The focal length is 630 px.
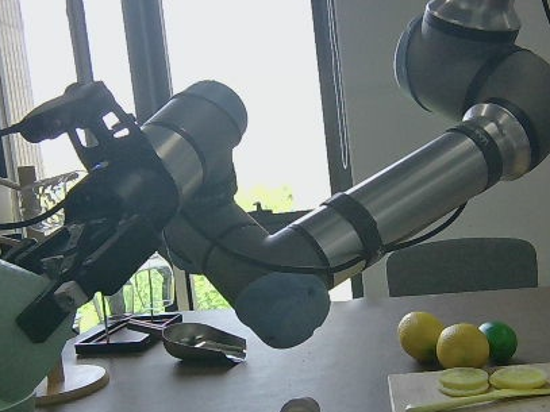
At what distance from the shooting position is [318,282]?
1.788 ft

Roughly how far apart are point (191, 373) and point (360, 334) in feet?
0.990

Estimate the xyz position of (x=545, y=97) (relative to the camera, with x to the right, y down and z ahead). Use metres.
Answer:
(0.271, -0.108, 0.628)

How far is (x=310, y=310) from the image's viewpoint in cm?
54.0

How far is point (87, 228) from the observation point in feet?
1.516

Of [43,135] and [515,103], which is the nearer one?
[43,135]

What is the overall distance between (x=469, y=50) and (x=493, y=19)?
0.038 m

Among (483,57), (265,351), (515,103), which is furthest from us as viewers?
(265,351)

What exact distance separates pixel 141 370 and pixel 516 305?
67.7 centimetres

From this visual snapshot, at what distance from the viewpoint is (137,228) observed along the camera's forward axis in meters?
0.448

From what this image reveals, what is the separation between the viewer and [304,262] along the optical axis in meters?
0.548

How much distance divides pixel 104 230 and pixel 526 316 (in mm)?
830

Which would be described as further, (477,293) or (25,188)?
(477,293)

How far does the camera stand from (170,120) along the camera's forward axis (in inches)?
21.46

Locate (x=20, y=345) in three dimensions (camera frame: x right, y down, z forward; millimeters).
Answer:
(-161, 88, 400)

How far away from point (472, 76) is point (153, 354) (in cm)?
72.8

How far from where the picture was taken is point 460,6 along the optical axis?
25.93 inches

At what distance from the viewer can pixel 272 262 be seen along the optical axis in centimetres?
54.9

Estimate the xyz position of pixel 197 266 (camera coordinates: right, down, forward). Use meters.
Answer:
(-0.072, 0.057, 0.586)

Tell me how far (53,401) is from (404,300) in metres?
0.713

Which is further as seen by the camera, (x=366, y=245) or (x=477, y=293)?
(x=477, y=293)

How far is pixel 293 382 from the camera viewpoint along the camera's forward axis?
856mm

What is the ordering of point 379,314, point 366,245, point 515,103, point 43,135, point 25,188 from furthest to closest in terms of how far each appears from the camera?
point 379,314 → point 25,188 → point 515,103 → point 366,245 → point 43,135
